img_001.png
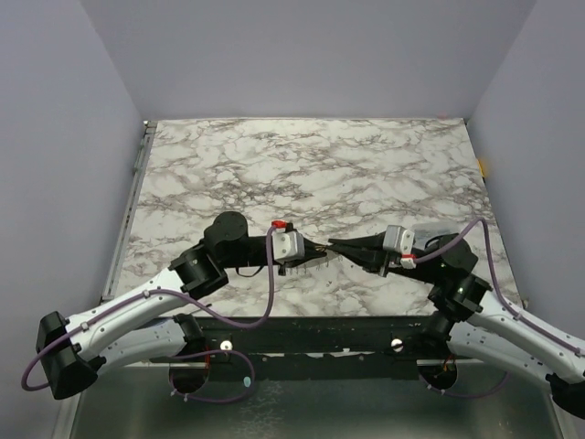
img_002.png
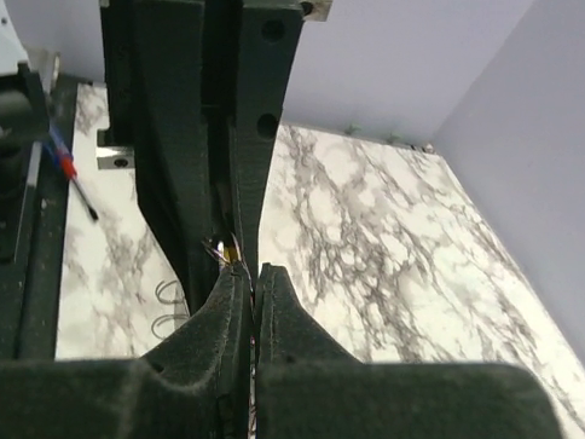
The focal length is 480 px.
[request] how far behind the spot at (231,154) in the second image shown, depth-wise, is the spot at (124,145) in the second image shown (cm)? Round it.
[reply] 4 cm
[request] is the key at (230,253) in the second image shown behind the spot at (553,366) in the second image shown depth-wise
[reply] No
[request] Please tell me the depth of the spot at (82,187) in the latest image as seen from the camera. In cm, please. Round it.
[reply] 55 cm
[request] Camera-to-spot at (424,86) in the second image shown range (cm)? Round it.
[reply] 92 cm
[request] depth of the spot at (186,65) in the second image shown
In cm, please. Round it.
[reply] 15 cm
